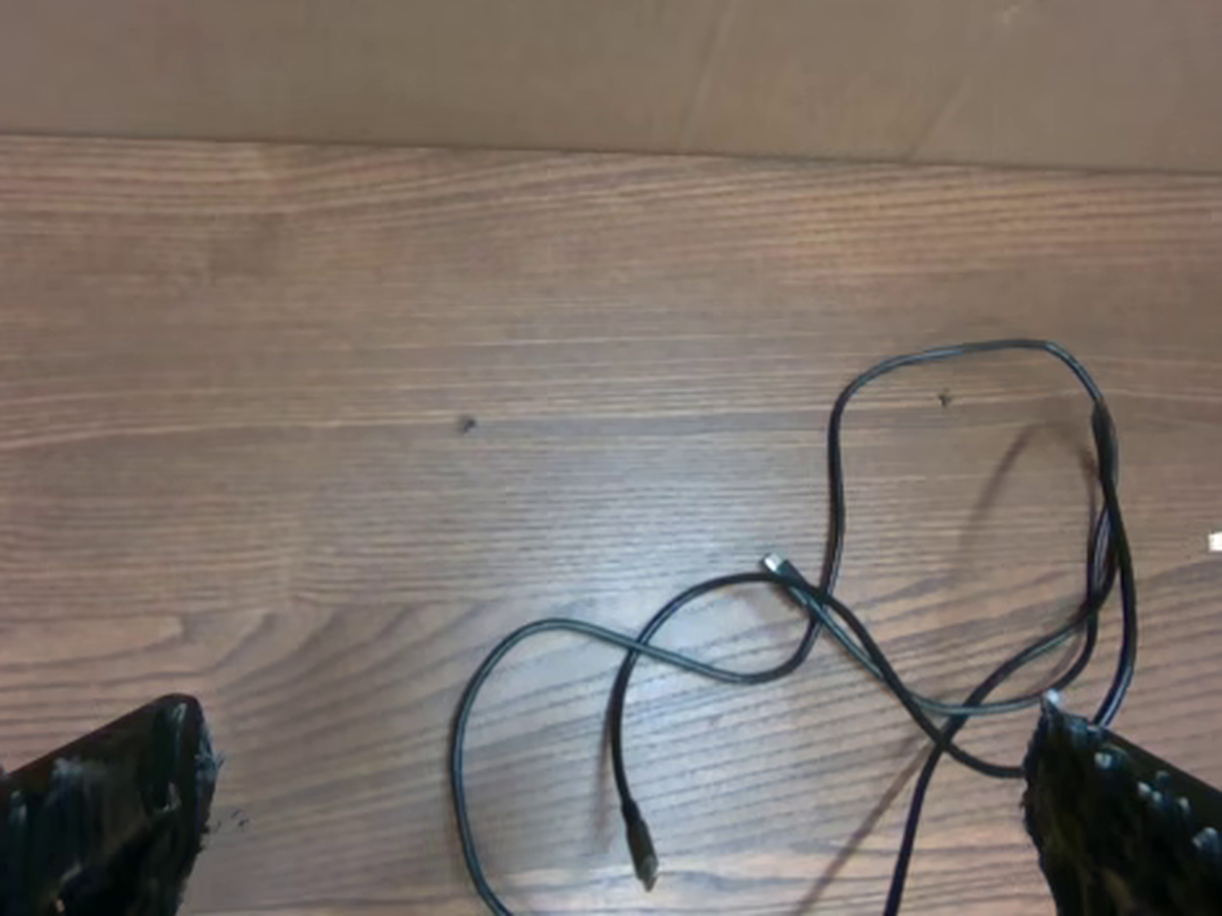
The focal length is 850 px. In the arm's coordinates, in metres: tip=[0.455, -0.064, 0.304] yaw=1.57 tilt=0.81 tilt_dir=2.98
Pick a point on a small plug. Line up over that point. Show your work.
Small plug: pixel (639, 836)
Where the gripper would land: (517, 747)
Gap right in the picture ≈ 0.056 m
Gap up in the picture ≈ -0.038 m
Picture right, in the arm's axes = (cos(yaw), sin(yaw)) = (cos(1.57), sin(1.57)) = (0.001, 1.000)
Picture up, in the arm's axes = (-sin(yaw), cos(yaw)) = (-1.000, 0.001)
Move = gap right * picture right + gap up * picture up = 0.056 * (0.001, 1.000) + (-0.038) * (-1.000, 0.001) = (0.038, 0.056) m
Target = tip + move = (0.455, -0.064) + (0.038, 0.056) = (0.493, -0.008) m
Distance to move = sqrt(0.038^2 + 0.056^2) = 0.068 m
Lined up before the move (within 0.02 m)? 0.068 >= 0.02, so no
